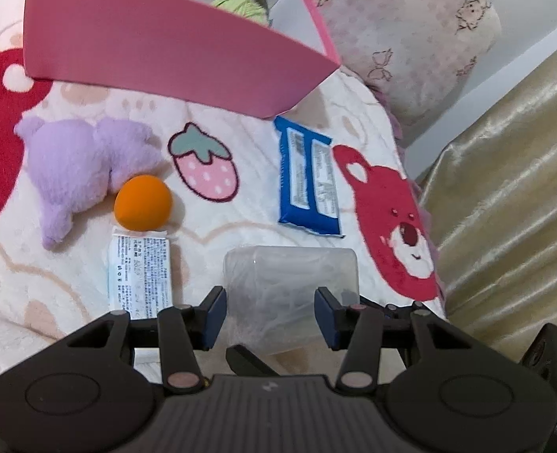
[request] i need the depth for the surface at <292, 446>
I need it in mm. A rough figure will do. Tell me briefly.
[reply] 42 millimetres or so.
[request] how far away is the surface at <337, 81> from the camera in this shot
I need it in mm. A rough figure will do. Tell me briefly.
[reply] About 456 millimetres from the camera.
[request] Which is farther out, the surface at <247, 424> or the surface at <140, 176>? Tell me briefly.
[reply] My answer is the surface at <140, 176>.
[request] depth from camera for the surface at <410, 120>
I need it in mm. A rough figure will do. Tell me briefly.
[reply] Close to 651 millimetres.
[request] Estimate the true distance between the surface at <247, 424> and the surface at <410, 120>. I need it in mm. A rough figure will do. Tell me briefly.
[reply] Estimated: 755 millimetres.
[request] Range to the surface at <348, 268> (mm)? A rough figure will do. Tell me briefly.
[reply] Approximately 188 millimetres.
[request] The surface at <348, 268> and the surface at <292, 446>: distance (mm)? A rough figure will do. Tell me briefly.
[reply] approx 152 millimetres
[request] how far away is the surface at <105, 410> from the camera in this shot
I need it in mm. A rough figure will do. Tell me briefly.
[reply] It's 44 millimetres away.
